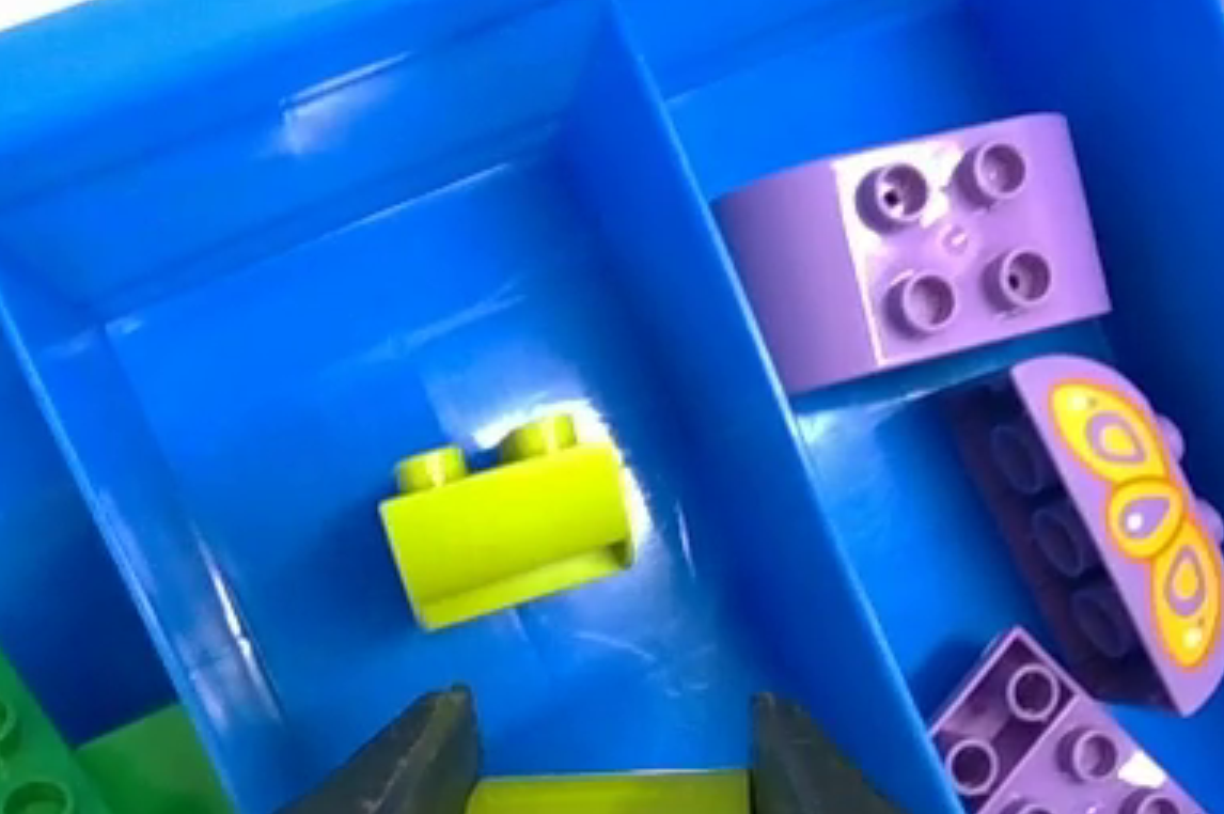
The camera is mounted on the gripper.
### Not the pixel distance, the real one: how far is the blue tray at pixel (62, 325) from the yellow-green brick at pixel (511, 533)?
2.5 inches

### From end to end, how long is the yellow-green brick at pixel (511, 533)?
1.3 inches

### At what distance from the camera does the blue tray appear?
6.4 inches

